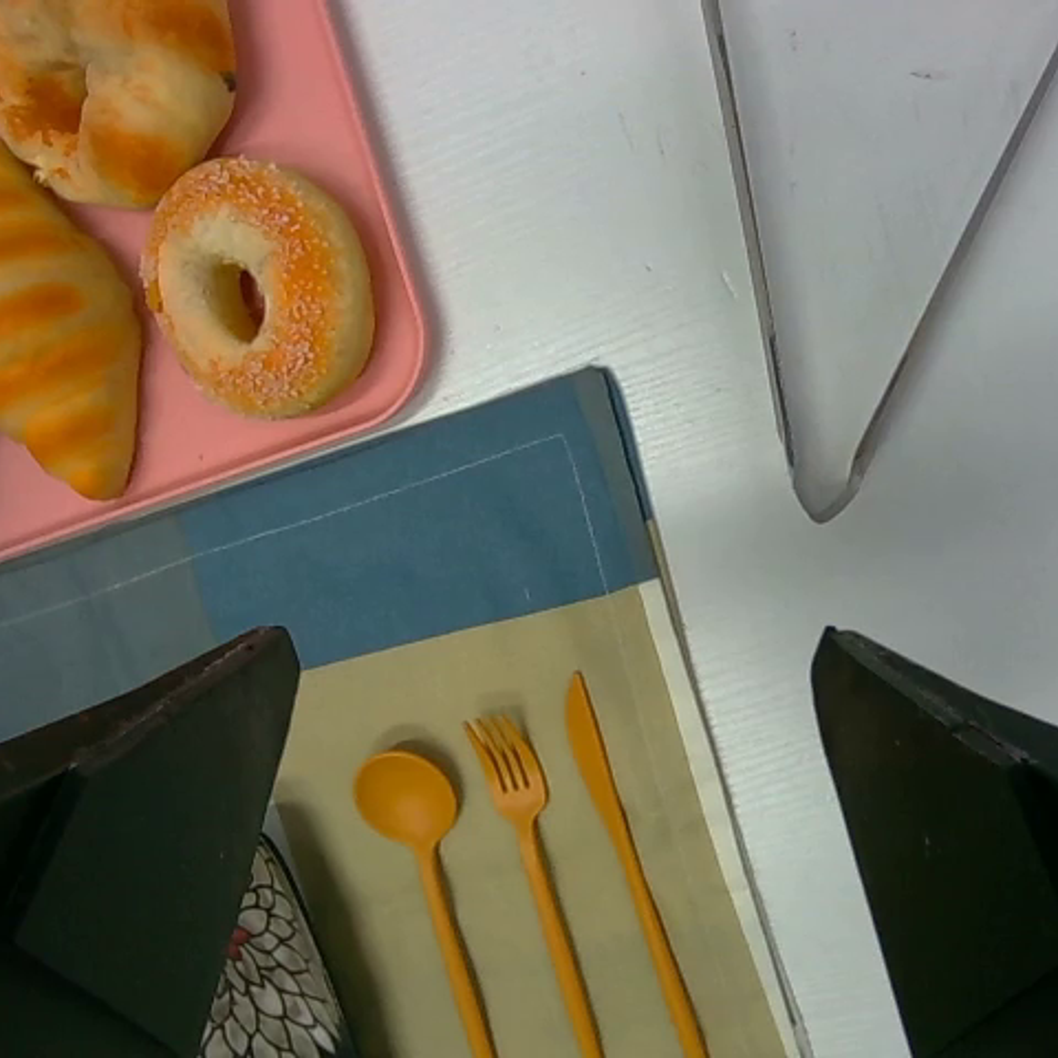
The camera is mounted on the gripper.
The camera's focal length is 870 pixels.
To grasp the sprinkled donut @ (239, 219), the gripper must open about 7.9cm.
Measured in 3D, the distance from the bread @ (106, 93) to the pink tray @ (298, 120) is 6.6cm.
